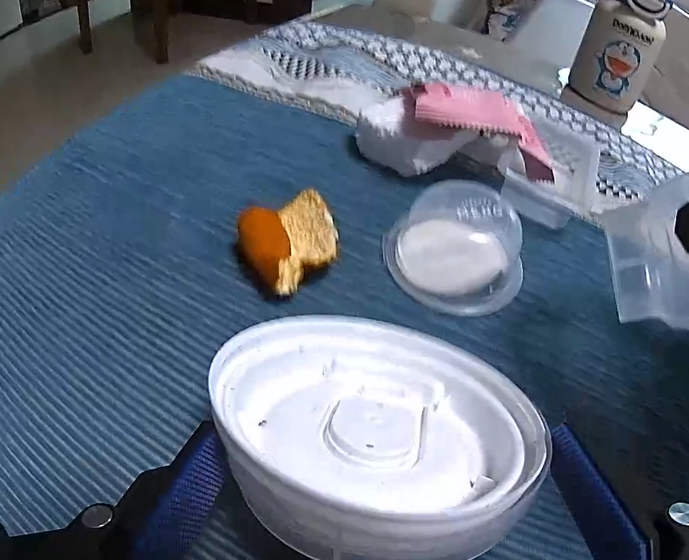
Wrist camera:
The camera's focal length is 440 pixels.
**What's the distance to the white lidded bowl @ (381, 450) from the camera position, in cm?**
10.2 centimetres.

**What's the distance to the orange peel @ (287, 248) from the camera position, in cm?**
19.0 centimetres.

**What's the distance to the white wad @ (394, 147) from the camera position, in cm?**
24.9 centimetres.

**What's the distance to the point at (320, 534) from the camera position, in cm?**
8.5 centimetres.

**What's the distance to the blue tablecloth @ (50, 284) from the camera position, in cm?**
18.7 centimetres.

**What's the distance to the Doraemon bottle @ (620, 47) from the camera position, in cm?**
35.1 centimetres.

